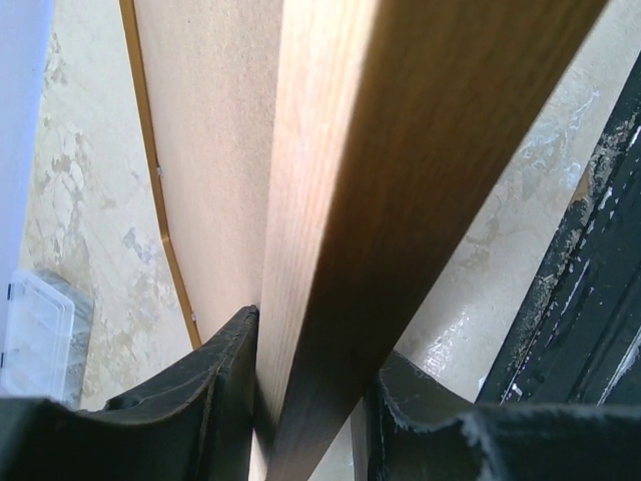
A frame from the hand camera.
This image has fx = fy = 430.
How far back from the lens is pixel column 272, row 376?
10 cm
Does the camera see pixel column 438, row 367 at a greater distance than pixel column 459, row 421? True or false?
true
I'd like the distance from the camera to pixel column 276, row 381.
9 cm
Pixel column 434, row 215 vs pixel column 401, row 369: is the first one farther from the camera? True or false?
false
How far is pixel column 438, row 367 to pixel column 401, row 369?
32 cm
Distance of pixel column 350, row 120 from the lens?
4 cm
How far apart, point to point, are pixel column 459, row 421 and pixel column 434, row 215?
3 cm
